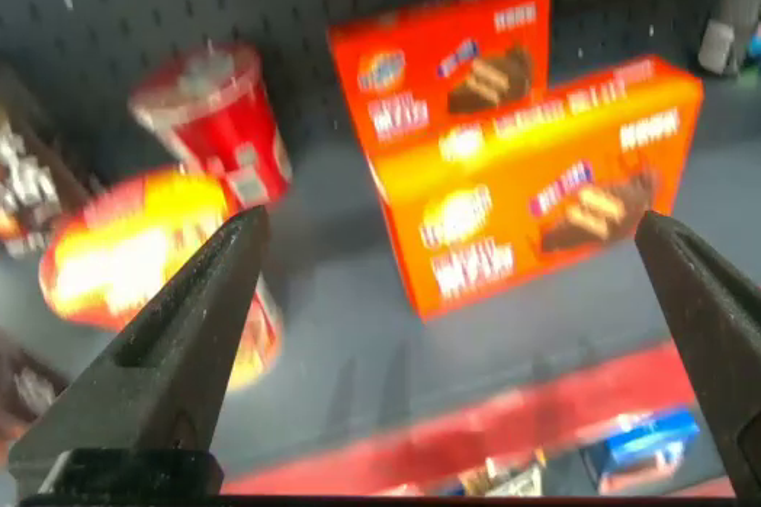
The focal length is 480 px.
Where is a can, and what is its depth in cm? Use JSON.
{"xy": [201, 105], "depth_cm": 31.3}
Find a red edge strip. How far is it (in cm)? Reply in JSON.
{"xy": [555, 413], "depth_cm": 26.2}
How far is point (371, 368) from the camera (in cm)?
28.0
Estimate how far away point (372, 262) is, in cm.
33.7
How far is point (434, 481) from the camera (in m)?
0.269
